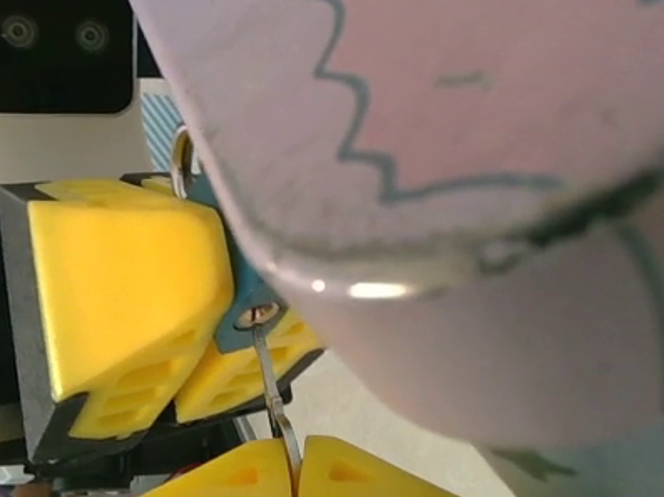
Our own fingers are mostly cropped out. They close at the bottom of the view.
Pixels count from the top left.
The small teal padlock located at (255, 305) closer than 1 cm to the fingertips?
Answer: no
